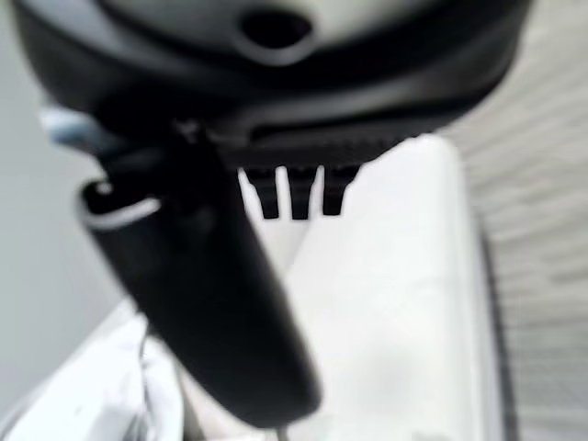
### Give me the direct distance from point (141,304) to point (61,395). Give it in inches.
20.2

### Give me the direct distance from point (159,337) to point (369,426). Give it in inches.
16.0

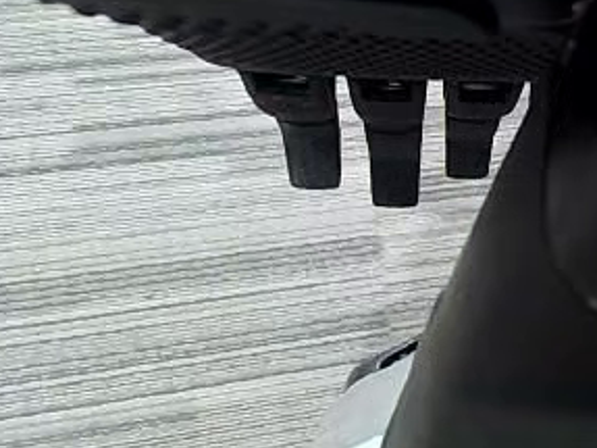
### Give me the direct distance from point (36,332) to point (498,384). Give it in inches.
23.7

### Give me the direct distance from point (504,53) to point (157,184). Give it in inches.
22.9

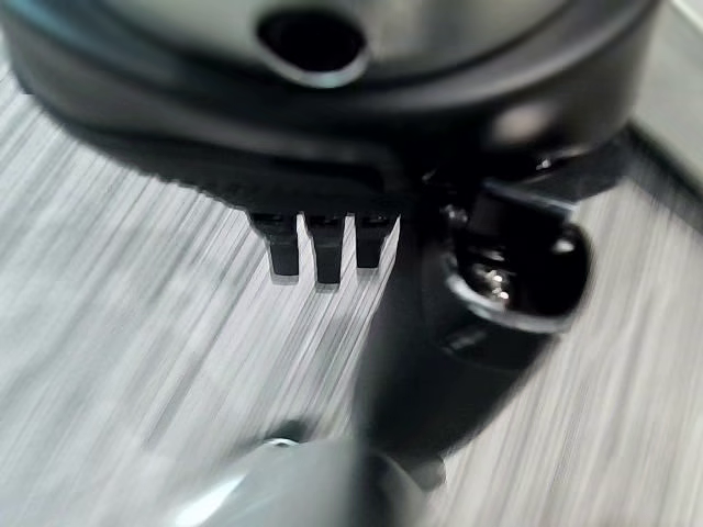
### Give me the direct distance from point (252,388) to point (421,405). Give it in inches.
20.4

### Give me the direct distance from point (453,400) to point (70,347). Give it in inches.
24.7

